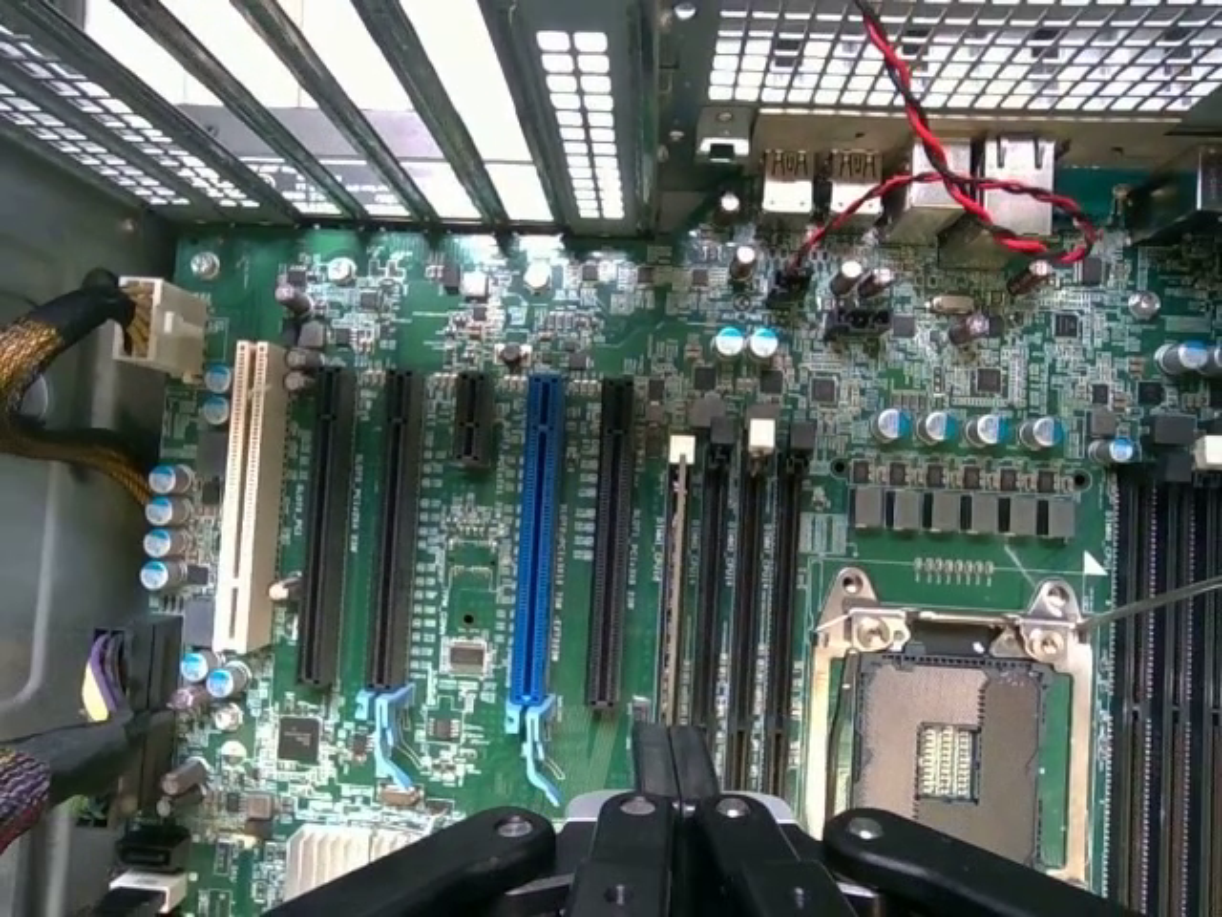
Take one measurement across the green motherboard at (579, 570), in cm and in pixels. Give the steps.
Physical span ~ 23.6 cm
Edges: (275, 572), (1111, 569)
Apparent span = sqrt((1111 - 275)**2 + (572 - 569)**2) = 836 px
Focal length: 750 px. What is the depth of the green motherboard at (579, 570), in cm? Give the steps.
Depth = focal length * physical span / apparent span = 750 * 23.6 / 836 = 21.2 cm
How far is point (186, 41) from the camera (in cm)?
13.3
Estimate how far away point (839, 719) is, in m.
0.207
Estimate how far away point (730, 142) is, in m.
0.190
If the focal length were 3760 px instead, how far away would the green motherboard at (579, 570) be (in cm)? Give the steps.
Depth = focal length * physical span / apparent span = 3760 * 23.6 / 836 = 106.1 cm
